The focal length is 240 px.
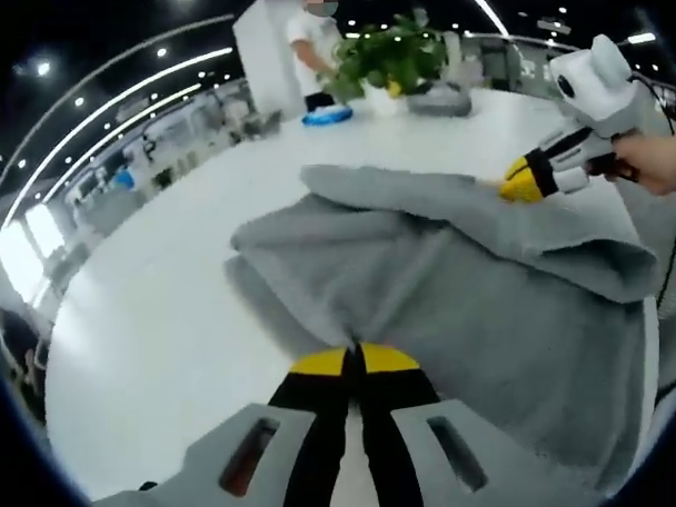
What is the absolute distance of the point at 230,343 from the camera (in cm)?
15.7

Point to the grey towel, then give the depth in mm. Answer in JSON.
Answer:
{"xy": [428, 277], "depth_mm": 145}

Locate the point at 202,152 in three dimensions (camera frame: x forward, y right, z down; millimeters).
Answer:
(2073, -1464, -1063)

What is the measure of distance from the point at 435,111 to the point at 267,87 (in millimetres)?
3210

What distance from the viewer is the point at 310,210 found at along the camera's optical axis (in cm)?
21.5

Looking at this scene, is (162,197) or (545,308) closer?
(545,308)

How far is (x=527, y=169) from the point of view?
15.6cm

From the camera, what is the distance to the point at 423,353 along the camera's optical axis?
0.375ft

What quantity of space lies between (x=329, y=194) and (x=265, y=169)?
0.978ft

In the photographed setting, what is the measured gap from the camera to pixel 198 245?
287mm

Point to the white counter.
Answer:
(150, 321)

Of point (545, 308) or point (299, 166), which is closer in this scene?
point (545, 308)

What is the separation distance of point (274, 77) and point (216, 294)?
339.7cm

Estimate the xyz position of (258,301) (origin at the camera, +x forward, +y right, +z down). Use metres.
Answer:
(0.175, -0.062, 0.038)

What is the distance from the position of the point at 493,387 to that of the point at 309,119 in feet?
2.72

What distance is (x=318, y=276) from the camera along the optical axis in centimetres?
16.4

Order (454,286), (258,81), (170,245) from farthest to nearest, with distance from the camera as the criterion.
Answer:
1. (258,81)
2. (170,245)
3. (454,286)

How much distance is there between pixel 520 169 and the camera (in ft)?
0.54

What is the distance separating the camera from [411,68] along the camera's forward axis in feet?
1.39
